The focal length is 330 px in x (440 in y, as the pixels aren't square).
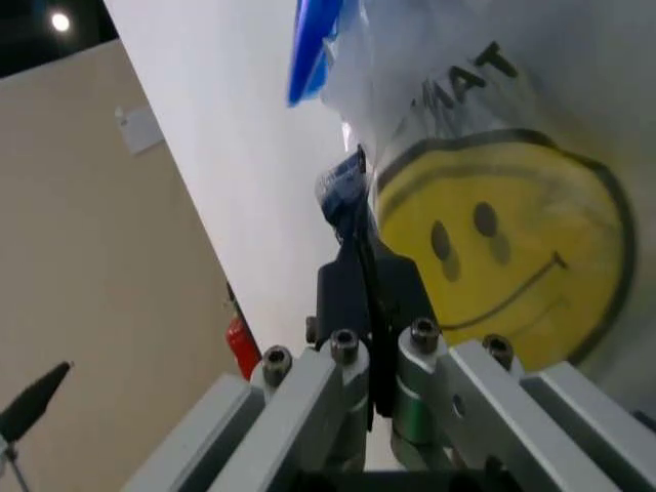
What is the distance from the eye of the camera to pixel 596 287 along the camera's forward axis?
0.569 feet

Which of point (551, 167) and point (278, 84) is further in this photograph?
point (278, 84)

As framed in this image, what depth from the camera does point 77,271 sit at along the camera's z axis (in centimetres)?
185.4

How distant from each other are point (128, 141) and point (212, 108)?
5.830 feet

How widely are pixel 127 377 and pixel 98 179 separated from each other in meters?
0.886

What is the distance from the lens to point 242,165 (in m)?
0.585

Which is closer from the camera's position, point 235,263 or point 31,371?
point 235,263

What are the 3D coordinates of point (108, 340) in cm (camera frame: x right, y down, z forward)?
(-124.3, 40.5, 188.5)

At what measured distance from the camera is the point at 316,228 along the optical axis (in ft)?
1.560

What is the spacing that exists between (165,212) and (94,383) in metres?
0.828

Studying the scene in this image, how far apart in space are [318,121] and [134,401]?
6.638 feet

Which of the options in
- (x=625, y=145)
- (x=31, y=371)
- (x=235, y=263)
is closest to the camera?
(x=625, y=145)

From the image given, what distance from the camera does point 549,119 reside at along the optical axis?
179mm

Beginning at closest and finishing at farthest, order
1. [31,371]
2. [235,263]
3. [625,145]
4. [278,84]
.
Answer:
[625,145] → [278,84] → [235,263] → [31,371]

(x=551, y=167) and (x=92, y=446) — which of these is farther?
(x=92, y=446)

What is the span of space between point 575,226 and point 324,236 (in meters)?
0.322

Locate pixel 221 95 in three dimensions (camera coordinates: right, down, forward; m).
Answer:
(-0.172, -0.189, 0.553)

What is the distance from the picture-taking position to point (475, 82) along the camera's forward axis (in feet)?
0.595

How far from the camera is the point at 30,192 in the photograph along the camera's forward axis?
179.6 cm

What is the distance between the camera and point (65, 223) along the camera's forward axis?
1851mm

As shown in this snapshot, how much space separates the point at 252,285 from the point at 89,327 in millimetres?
1626

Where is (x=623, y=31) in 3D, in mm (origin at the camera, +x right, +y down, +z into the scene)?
(144, -78, 159)

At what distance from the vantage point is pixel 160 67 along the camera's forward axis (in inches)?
28.41
